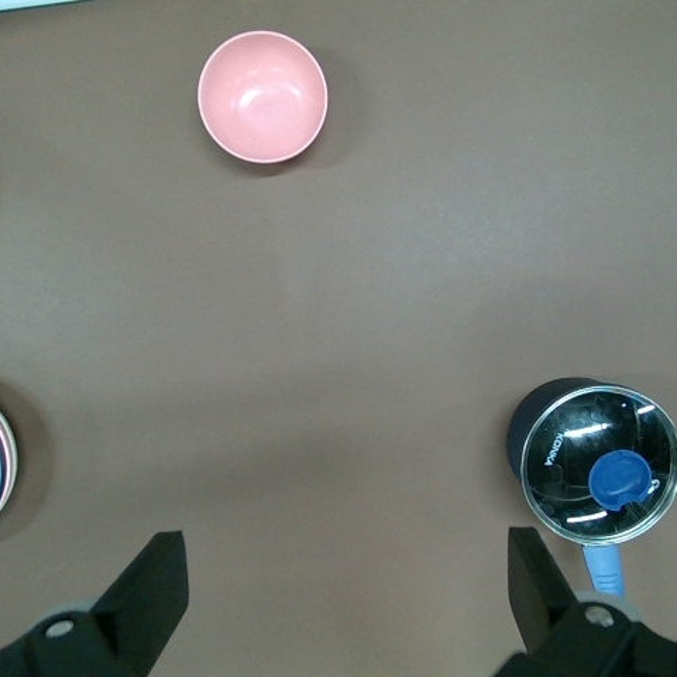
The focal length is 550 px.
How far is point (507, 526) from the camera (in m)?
0.66
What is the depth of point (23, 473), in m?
0.65
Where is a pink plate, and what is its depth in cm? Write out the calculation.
Pixel: (263, 88)
Edges: (262, 31), (262, 162)
Size in the image = 162 − 31 = 131 px
True size ≈ 13.6 cm
Distance from the camera = focal length × true size / size in the image = 550 × 13.6 / 131 = 57.1 cm
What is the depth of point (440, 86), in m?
0.62
